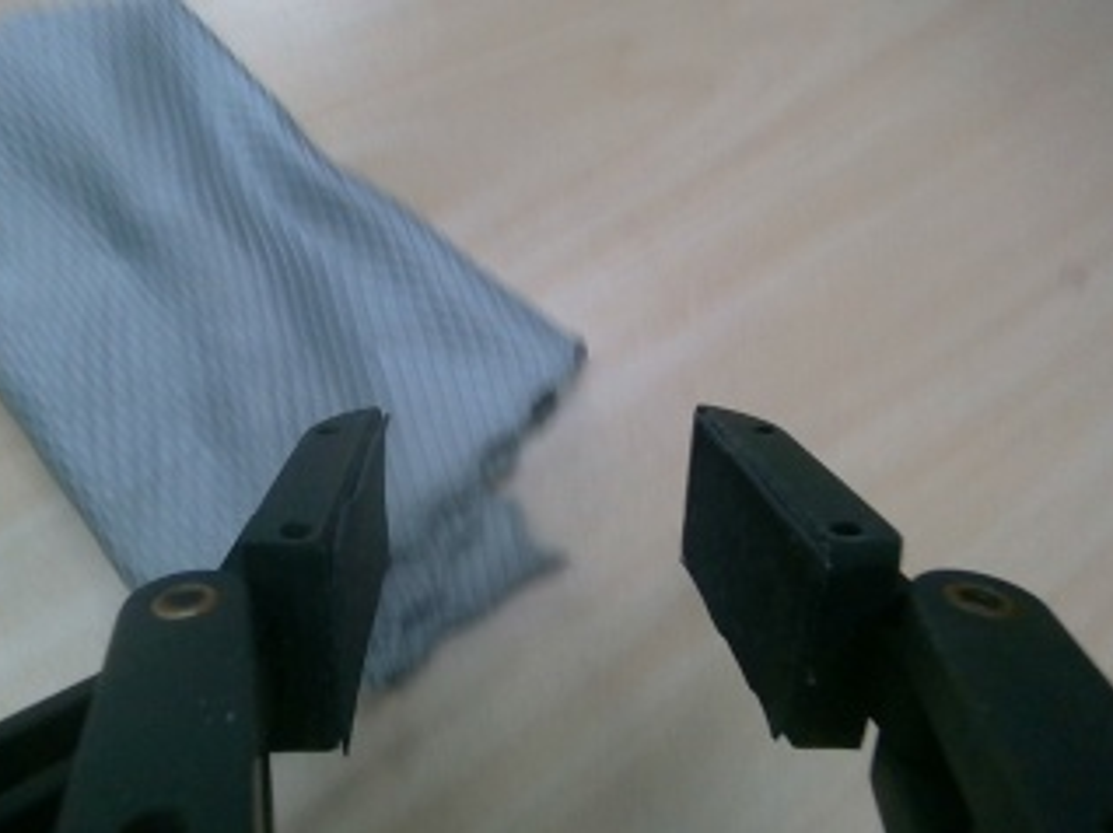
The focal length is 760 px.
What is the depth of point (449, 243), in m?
0.158
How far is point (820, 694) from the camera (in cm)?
7.1
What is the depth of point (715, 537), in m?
0.090
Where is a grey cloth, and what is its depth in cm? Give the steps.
Position in the image: (190, 288)
Edge pixels: (42, 453), (387, 201)
Size in pixels = sqrt((387 - 42)^2 + (453 - 201)^2) = 427 px
Actual size ≈ 8.2 cm
Distance from the camera = focal length * actual size / size in pixels = 760 * 8.2 / 427 = 14.6 cm
